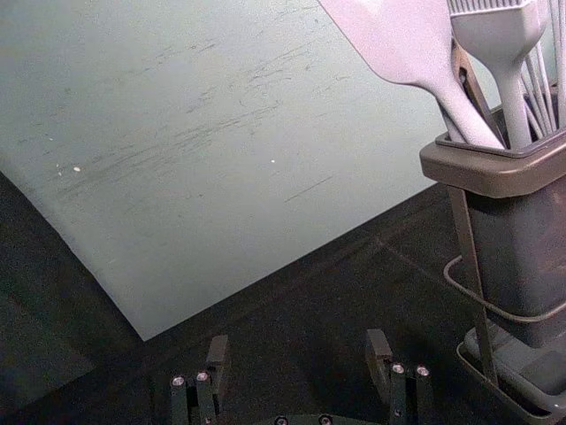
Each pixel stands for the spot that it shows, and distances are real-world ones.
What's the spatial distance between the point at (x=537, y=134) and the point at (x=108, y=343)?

around 0.696 m

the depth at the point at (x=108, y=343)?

around 0.624 m

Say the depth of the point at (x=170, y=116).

around 0.614 m

